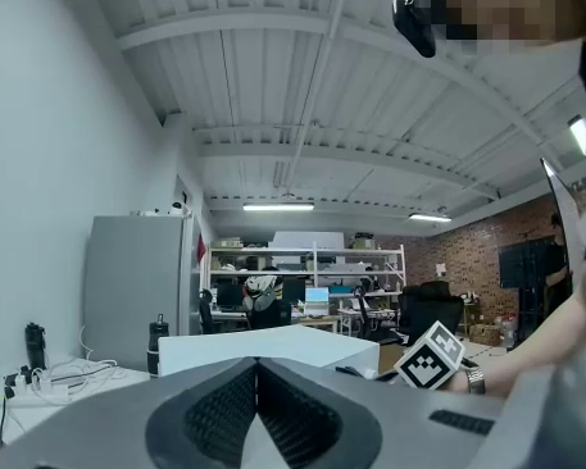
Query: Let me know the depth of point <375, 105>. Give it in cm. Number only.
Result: 187.6
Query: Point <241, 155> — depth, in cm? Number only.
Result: 227.8
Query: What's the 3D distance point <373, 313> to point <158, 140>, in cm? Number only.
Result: 382.8
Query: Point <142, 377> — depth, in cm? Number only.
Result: 49.7
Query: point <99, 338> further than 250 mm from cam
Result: Yes
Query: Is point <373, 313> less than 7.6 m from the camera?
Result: Yes
